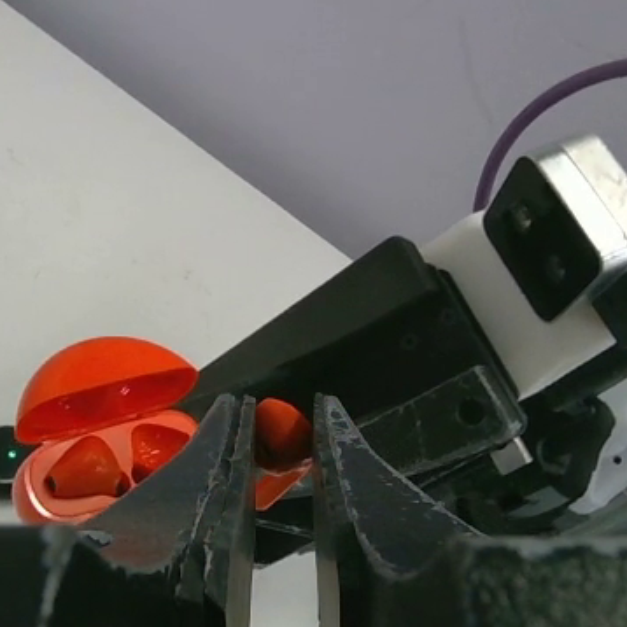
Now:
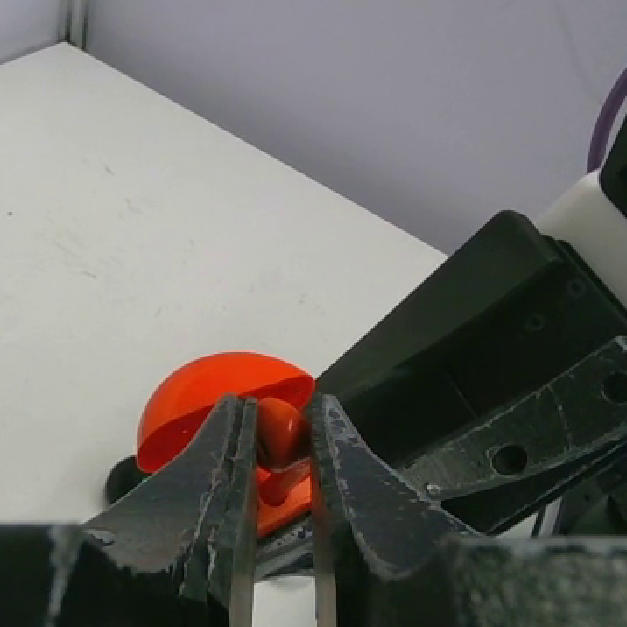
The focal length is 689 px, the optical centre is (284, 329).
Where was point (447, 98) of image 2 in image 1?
[348, 94]
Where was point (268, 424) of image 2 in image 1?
moved
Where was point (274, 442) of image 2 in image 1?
moved
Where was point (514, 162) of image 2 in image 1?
[403, 165]
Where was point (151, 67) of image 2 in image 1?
[46, 7]
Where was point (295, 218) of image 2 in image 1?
[186, 191]
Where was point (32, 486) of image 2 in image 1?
out of view
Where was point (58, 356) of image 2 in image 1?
out of view
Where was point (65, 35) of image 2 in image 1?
out of view
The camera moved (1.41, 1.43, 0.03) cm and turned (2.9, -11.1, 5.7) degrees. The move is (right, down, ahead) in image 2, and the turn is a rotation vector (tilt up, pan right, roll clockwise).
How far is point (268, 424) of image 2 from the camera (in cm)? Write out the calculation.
Same point in image 1: it moved, so can't triangulate
Estimated depth ~ 14.2 cm
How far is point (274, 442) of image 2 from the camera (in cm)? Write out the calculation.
Same point in image 1: it moved, so can't triangulate
Estimated depth ~ 14.2 cm
